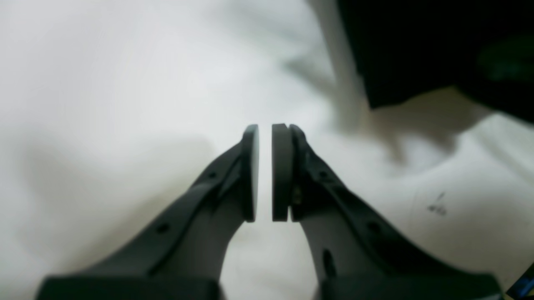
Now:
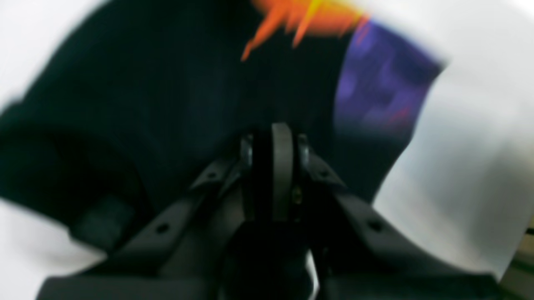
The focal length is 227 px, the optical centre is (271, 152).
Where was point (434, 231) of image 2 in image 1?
out of view
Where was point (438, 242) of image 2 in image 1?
out of view
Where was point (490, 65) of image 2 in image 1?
out of view
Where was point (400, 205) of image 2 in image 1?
out of view
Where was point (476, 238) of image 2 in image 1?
out of view
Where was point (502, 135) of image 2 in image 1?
out of view
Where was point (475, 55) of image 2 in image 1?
out of view
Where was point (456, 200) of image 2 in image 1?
out of view
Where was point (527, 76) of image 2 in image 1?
out of view
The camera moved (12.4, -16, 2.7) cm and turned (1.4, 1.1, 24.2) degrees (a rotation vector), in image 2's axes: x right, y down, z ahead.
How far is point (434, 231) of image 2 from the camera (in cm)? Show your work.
In image 1: out of view, so can't triangulate
Depth ≈ 17.2 cm
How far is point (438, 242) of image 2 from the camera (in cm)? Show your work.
In image 1: out of view, so can't triangulate
Depth ≈ 17.2 cm
